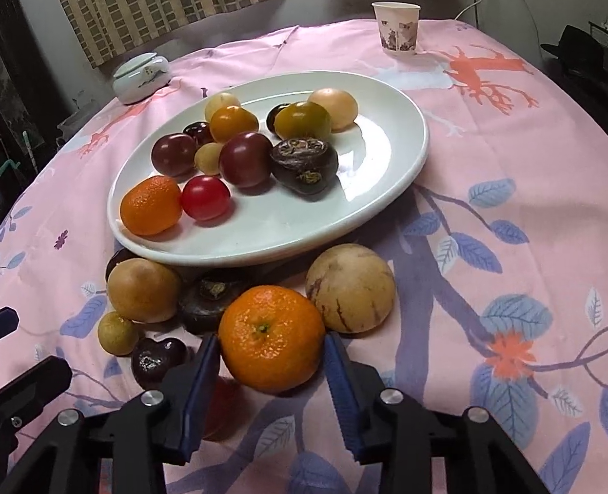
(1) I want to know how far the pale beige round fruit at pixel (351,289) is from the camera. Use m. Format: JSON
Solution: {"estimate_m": 0.121}
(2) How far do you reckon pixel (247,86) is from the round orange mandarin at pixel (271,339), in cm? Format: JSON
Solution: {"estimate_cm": 29.0}
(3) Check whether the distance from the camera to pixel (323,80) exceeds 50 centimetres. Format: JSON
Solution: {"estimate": false}
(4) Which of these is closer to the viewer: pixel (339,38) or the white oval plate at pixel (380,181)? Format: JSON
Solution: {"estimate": "white oval plate at pixel (380,181)"}
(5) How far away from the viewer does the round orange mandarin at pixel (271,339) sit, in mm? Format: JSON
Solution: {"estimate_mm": 109}
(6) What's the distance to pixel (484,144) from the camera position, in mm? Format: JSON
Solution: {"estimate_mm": 204}
